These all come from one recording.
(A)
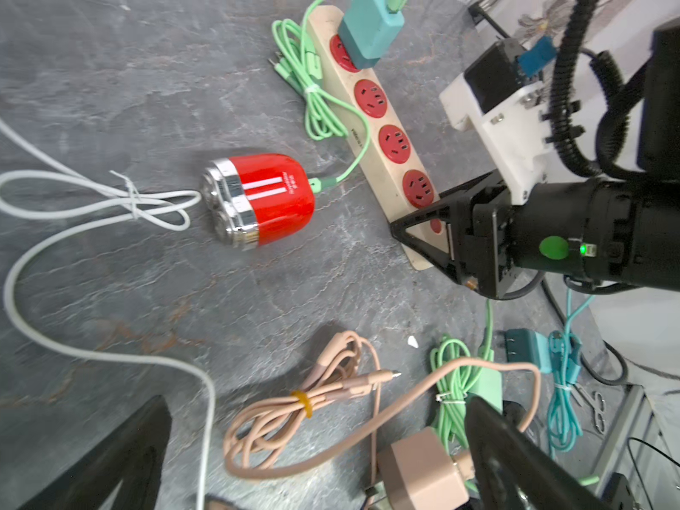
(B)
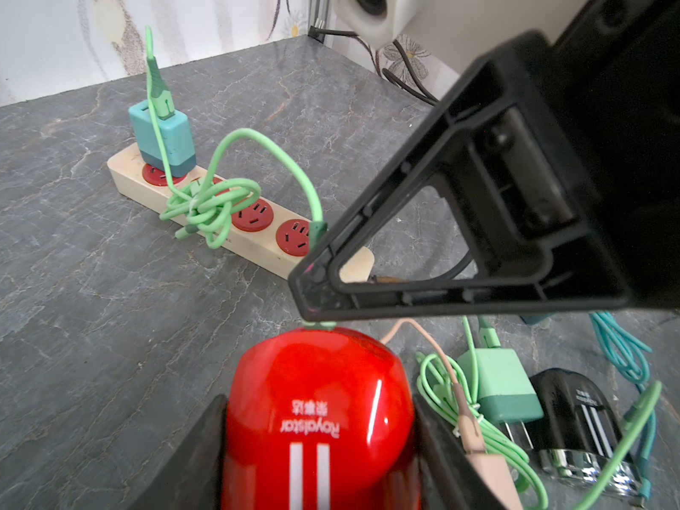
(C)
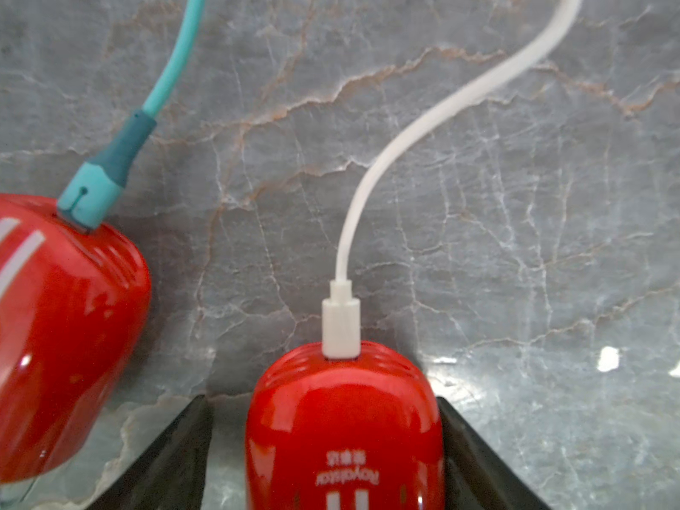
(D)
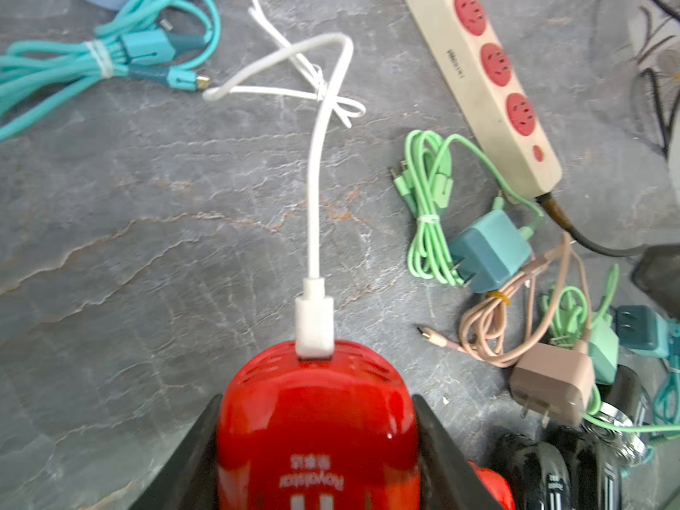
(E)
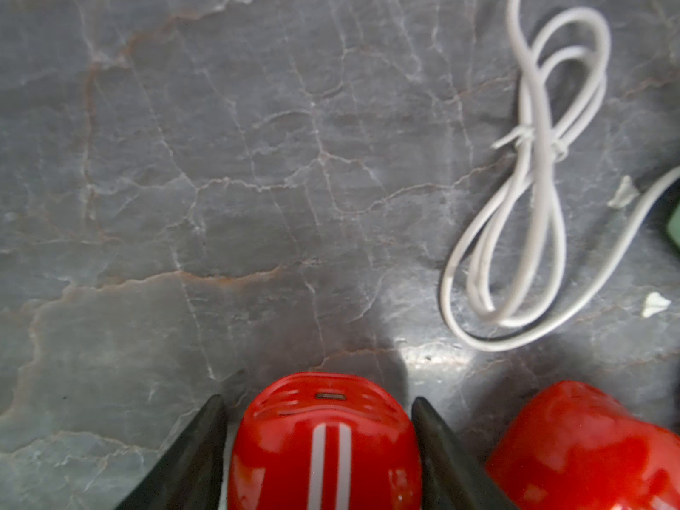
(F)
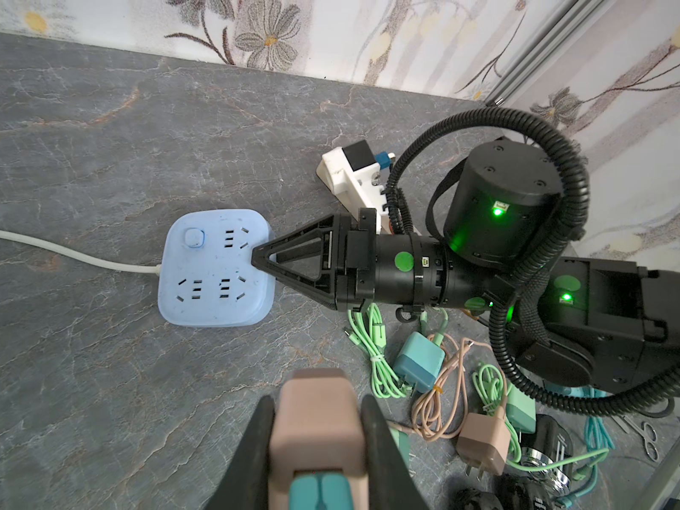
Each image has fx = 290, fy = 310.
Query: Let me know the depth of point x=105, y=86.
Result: 31 centimetres
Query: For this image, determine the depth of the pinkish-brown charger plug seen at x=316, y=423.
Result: 8 centimetres
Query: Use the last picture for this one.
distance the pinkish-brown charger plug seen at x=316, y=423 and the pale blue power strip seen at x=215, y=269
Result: 20 centimetres
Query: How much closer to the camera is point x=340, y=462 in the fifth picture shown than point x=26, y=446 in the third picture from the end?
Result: 3 centimetres
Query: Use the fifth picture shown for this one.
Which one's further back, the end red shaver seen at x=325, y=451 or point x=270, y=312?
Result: point x=270, y=312
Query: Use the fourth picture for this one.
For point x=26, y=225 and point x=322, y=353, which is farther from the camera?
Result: point x=26, y=225
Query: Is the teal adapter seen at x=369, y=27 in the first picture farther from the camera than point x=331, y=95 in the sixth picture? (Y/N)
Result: N
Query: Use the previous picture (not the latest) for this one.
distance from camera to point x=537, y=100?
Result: 9 centimetres
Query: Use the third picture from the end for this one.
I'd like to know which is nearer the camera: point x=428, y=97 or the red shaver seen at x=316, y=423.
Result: the red shaver seen at x=316, y=423
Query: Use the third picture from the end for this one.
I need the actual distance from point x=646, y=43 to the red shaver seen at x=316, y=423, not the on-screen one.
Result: 81 centimetres
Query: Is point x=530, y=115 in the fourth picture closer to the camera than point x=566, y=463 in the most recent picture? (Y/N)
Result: Y
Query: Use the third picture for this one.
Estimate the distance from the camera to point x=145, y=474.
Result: 6 centimetres
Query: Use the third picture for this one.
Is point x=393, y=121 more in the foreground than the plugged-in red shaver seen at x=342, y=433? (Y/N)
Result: N
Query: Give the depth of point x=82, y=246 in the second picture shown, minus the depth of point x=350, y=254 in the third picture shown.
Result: 12 centimetres
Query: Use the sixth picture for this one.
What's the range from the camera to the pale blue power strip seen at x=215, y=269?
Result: 24 centimetres
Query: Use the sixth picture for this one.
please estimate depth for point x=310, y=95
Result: 46 centimetres
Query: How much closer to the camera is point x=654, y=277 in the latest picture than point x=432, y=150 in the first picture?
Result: 16 centimetres
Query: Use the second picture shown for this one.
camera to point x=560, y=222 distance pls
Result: 7 centimetres
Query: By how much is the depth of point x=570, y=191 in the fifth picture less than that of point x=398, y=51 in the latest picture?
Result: 45 centimetres
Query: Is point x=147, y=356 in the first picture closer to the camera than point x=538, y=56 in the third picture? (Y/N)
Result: N
